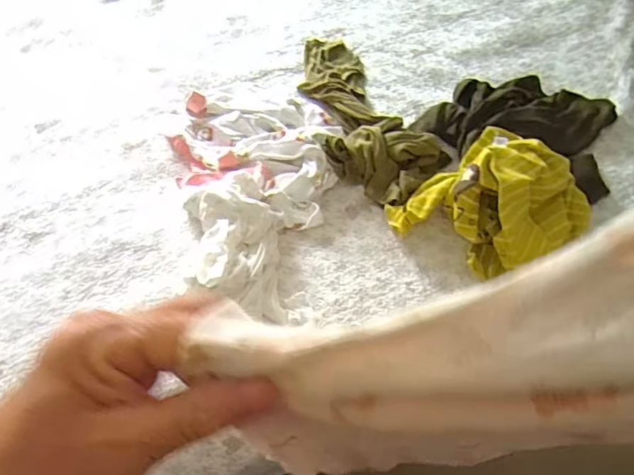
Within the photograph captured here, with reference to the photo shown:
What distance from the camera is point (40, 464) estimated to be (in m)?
0.164

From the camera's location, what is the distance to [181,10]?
3.975 ft

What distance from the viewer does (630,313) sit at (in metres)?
0.157

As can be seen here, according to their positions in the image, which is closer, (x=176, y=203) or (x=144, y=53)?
(x=176, y=203)

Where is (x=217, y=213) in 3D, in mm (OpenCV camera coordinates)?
(-165, -39, 838)

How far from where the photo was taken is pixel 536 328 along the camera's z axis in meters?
0.164

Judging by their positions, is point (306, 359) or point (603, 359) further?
point (306, 359)

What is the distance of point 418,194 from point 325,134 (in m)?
0.201

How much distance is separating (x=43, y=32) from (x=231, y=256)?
32.79 inches

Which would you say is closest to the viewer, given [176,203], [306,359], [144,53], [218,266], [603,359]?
[603,359]

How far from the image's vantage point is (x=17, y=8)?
124.2 centimetres

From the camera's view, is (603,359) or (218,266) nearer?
(603,359)

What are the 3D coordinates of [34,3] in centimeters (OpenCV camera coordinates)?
(-69.6, -57.7, 125.0)

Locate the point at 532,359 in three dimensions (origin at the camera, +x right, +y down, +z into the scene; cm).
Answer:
(7.0, 3.9, 16.3)

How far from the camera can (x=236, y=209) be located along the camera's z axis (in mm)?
821

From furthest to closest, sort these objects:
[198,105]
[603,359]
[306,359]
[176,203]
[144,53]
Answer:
[144,53]
[198,105]
[176,203]
[306,359]
[603,359]

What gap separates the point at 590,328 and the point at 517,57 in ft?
3.636

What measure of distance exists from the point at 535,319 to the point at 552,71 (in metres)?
1.102

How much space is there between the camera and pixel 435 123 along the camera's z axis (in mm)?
956

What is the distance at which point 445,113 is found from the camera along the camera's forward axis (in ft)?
3.168

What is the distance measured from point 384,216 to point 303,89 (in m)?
0.343

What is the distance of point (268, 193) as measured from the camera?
34.40 inches

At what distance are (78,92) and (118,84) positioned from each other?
83mm
